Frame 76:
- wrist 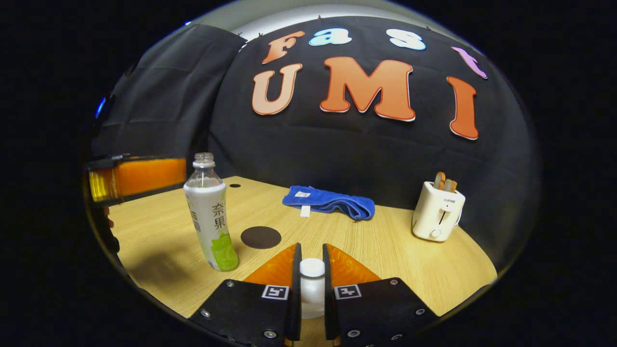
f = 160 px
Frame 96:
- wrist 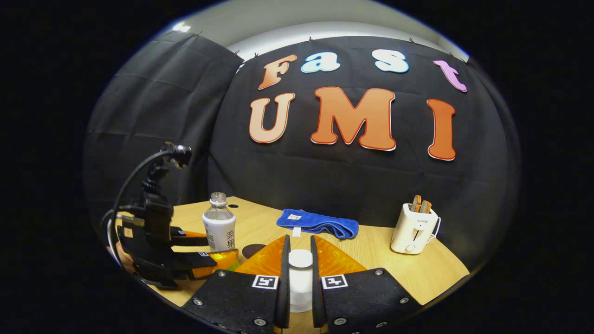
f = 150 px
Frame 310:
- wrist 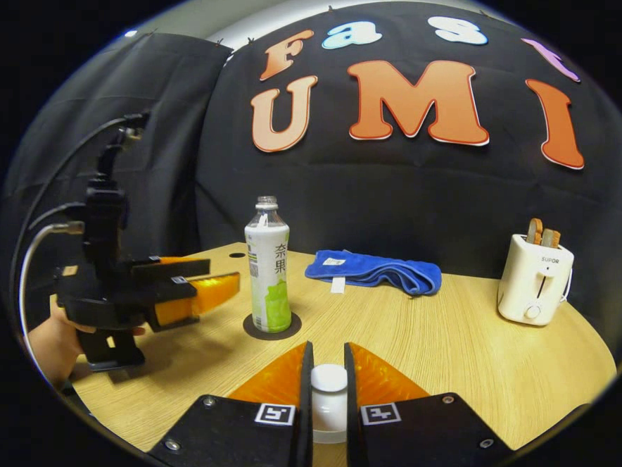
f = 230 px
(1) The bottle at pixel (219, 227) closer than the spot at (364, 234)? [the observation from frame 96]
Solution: Yes.
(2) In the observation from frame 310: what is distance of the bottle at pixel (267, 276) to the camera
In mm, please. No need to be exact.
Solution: 281 mm.
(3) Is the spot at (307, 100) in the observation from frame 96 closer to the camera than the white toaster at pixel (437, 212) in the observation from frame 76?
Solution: No.
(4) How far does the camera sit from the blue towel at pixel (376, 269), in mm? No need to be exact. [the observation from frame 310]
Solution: 463 mm.
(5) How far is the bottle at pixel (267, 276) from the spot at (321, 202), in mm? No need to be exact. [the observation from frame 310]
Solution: 379 mm.
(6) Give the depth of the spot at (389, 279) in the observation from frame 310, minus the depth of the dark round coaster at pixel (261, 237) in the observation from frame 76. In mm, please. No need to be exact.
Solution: 147 mm.
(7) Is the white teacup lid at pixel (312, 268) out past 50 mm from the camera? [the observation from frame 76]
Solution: Yes.
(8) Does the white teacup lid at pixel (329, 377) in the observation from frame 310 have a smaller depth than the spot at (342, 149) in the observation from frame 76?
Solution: Yes.
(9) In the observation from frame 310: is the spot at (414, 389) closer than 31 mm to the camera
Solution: No.
